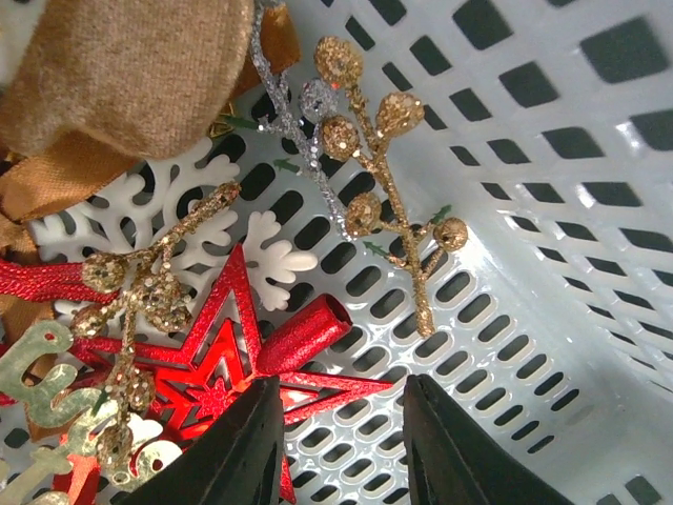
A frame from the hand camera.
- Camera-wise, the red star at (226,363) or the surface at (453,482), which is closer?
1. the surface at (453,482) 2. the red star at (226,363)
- 1
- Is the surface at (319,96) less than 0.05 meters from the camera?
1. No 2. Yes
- 1
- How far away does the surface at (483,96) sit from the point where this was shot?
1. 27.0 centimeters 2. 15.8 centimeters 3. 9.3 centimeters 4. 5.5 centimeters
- 3
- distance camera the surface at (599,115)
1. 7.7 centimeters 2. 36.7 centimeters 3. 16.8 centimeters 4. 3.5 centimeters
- 1
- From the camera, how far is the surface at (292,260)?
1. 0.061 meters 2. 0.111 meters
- 2
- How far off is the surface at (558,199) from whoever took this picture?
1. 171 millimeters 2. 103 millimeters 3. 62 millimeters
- 2
